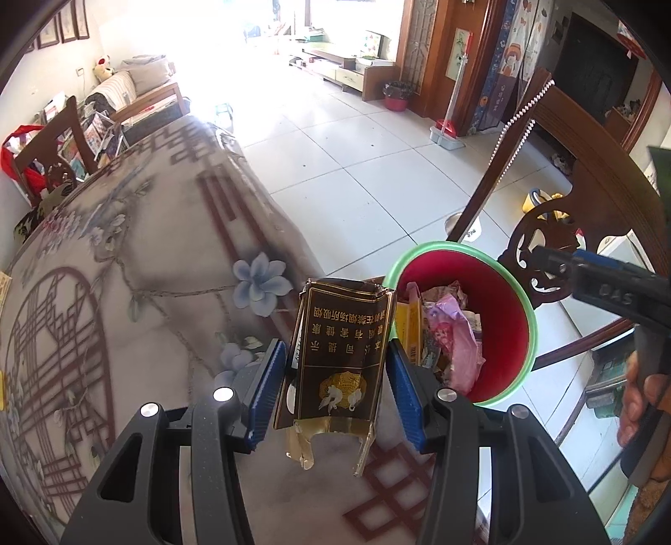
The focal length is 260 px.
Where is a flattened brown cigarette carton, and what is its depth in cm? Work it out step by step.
Pixel: (339, 356)
Opposite edges: (288, 368), (382, 382)
Apparent span = √((382 - 288)² + (382 - 368)²) = 95 px
Real span ≈ 4.1 cm
Distance from the camera = focal length × real span / apparent span = 260 × 4.1 / 95 = 11.2 cm
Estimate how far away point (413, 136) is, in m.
1.667
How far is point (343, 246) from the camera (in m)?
1.160
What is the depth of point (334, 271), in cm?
109.9
